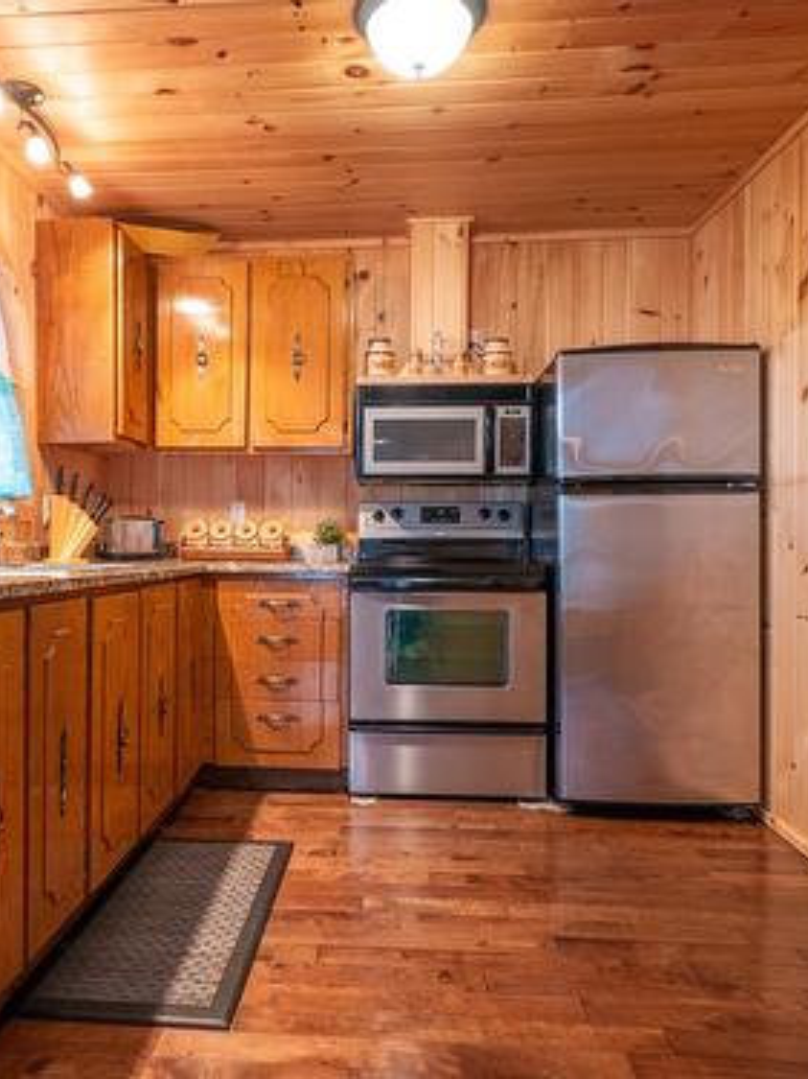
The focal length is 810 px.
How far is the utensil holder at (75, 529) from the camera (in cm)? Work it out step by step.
Edges: (64, 495), (64, 563)
True size ≈ 26.8 cm
Apparent size = 563 - 495 = 68 px
Distance from the camera = focal length * true size / apparent size = 810 * 26.8 / 68 = 319.2 cm
